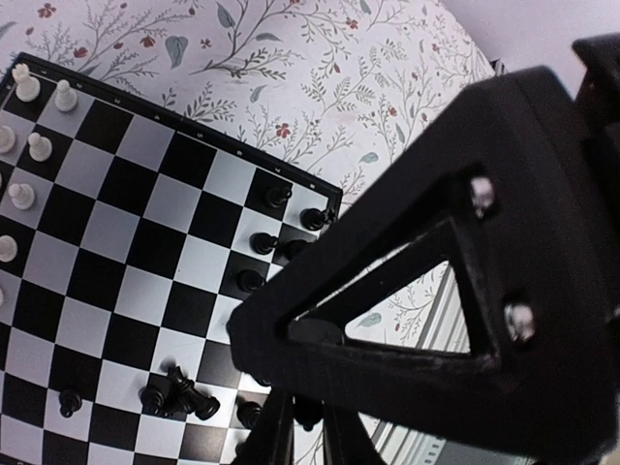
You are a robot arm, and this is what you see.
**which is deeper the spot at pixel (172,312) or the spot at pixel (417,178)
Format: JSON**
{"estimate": "spot at pixel (172,312)"}

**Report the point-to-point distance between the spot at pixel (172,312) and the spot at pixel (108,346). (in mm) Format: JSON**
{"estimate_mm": 49}

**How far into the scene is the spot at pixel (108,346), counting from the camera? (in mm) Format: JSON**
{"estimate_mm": 172}

